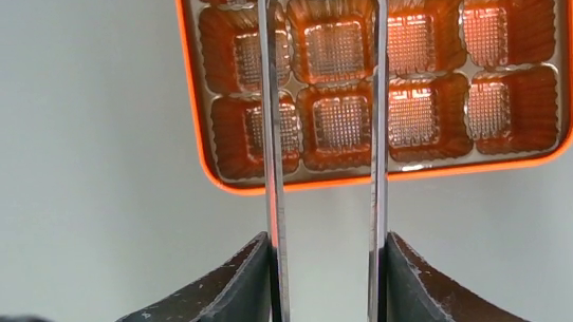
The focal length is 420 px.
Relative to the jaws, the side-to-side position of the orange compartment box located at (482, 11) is 8.8cm right.
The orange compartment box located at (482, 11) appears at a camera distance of 23.8cm.
